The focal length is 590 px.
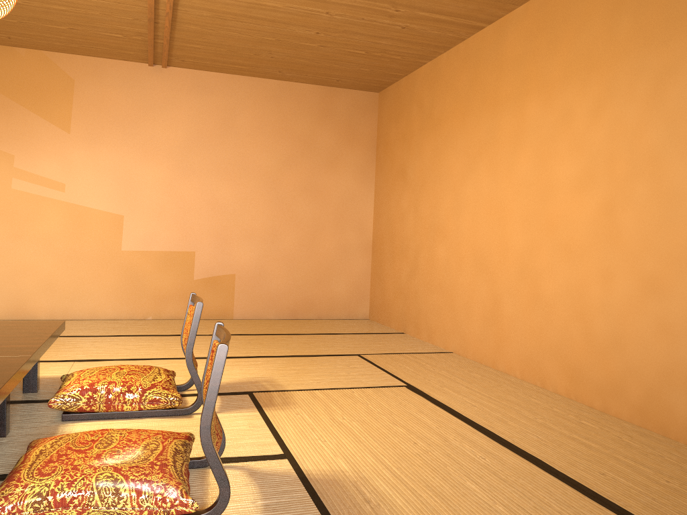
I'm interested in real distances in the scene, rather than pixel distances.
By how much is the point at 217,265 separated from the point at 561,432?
4.09 metres

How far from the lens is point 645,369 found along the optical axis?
9.67 feet

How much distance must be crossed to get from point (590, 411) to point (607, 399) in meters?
0.11

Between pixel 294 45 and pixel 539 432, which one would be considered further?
pixel 294 45

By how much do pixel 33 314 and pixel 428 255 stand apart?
3.72m

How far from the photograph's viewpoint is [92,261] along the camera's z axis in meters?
5.73

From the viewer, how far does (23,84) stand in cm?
546

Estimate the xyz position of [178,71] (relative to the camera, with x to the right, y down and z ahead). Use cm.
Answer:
(-162, -195, 587)

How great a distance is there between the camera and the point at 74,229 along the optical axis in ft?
18.6

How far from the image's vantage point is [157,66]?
5805mm

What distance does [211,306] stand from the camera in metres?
6.10

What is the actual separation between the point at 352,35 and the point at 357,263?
2.57 metres

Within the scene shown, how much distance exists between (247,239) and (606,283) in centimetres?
384

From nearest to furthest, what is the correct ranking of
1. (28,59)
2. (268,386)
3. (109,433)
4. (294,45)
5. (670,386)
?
(109,433) < (670,386) < (268,386) < (294,45) < (28,59)

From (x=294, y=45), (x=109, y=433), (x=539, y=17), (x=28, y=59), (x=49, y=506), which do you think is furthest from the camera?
(x=28, y=59)

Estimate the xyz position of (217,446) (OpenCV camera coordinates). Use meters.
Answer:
(-0.39, 0.55, 1.85)

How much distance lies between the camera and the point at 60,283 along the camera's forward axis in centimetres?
565

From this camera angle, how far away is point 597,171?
3296 mm

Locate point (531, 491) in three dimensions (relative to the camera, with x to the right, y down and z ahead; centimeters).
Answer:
(67, 79, 212)

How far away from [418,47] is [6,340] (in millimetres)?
3812

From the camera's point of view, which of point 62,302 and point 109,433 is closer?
point 109,433

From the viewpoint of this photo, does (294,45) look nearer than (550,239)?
No

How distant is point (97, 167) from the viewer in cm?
569
